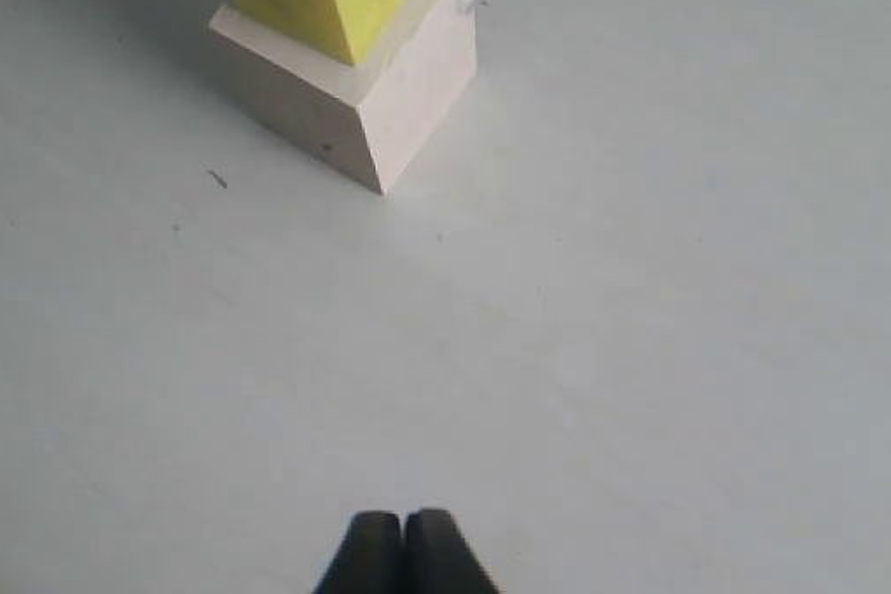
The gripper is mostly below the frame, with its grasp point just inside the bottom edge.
Is the smallest pale cube at (x=366, y=117) still farther away than 200 millimetres along the line the tool tip is pointing? Write 1 for yes and 0 for no. -> 1
What lateral offset separates the smallest pale cube at (x=366, y=117) from the gripper's fingertips? Spell it out. -> Nine millimetres left
Measure how far the smallest pale cube at (x=366, y=117) sits above or below the gripper's centerline in the wrist view. Spell it out. -> Thirty-five millimetres up
